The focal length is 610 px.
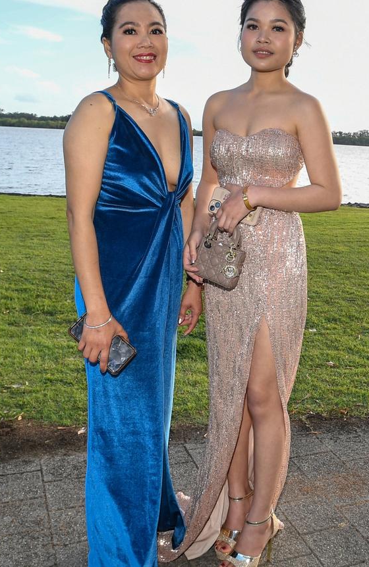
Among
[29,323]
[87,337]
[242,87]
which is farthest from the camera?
[29,323]

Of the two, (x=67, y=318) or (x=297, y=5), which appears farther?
(x=67, y=318)

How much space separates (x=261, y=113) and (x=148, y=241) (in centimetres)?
82

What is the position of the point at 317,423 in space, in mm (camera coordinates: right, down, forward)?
(1047, 1098, 4737)

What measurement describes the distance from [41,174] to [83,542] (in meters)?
39.3

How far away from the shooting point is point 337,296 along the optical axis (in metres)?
8.78

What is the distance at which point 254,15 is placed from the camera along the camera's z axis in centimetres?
279

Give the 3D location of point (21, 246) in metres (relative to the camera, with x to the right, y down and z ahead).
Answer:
(-3.07, -0.69, 11.52)

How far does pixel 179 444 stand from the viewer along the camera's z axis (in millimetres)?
4312

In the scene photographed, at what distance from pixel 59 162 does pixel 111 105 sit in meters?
57.8

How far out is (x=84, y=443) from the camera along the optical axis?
4276mm

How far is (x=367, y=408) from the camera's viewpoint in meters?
5.04

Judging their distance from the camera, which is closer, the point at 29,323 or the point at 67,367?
the point at 67,367

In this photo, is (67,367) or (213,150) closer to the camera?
(213,150)

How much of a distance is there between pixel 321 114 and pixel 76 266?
1289 mm

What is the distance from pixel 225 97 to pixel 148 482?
6.37 ft

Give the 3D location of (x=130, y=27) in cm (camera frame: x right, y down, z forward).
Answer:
(-23, -109, 261)

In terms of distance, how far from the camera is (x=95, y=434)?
9.12 feet

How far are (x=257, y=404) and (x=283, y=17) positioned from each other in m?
1.84

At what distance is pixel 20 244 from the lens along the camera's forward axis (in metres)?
11.8

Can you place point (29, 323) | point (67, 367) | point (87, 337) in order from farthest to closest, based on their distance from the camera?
point (29, 323)
point (67, 367)
point (87, 337)

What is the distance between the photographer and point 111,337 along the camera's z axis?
261 cm

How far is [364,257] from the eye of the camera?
11.6 metres
